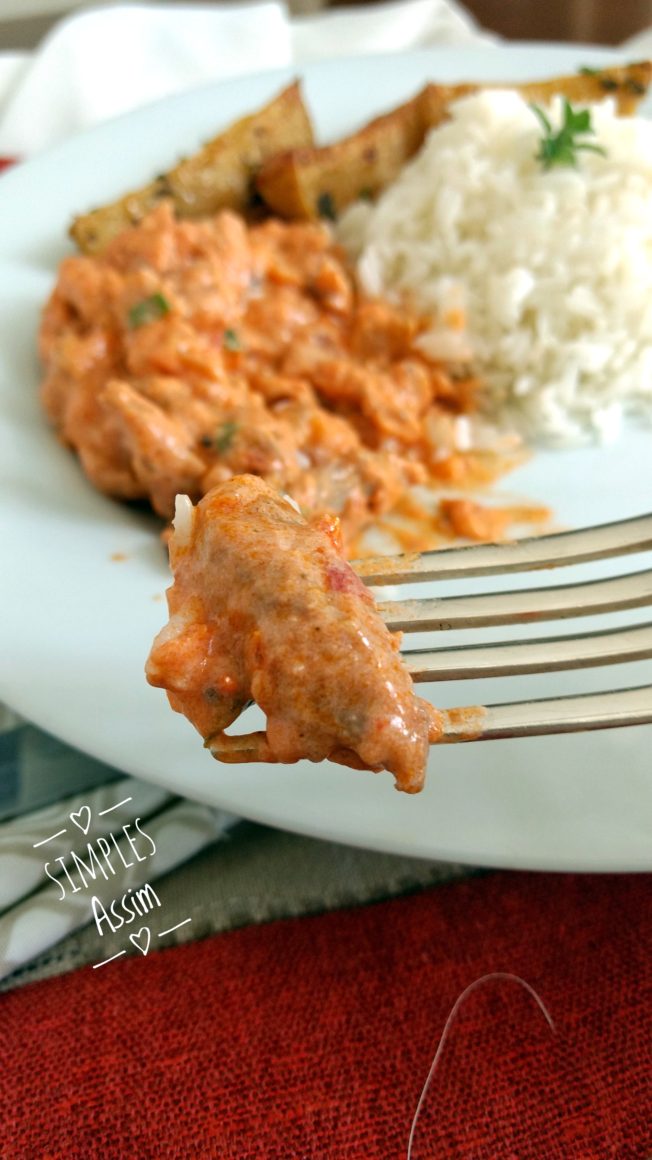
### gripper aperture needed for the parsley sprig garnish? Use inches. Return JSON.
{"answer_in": 0.7}

